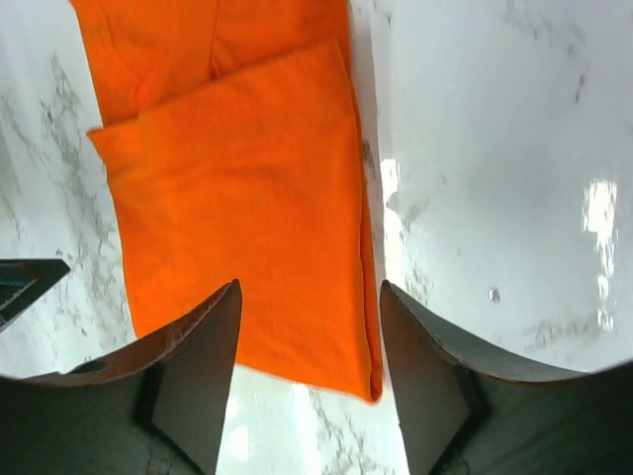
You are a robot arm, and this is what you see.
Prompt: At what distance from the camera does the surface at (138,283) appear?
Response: Around 0.308 m.

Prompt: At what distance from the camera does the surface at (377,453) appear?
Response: Around 0.256 m.

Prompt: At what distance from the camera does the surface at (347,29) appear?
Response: Around 0.184 m.

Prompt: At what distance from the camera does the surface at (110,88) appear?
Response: Around 0.268 m.

